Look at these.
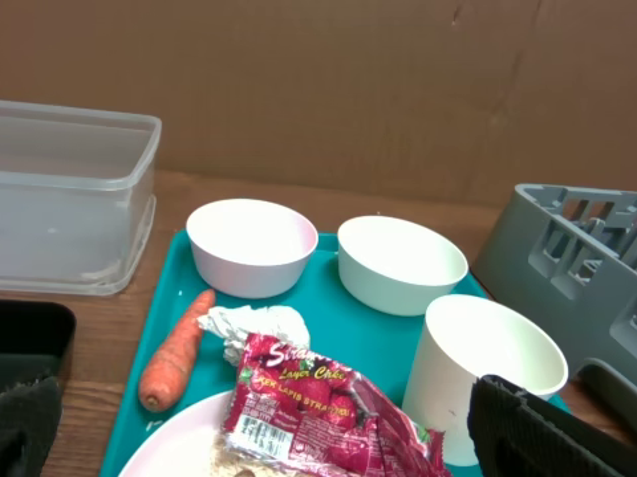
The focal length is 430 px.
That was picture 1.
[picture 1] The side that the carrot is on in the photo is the left.
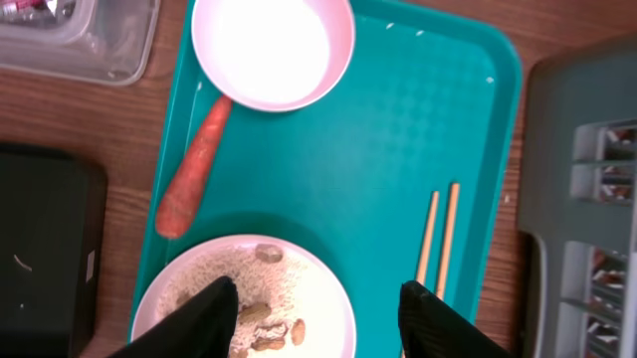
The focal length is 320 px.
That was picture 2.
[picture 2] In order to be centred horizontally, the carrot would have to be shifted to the right.
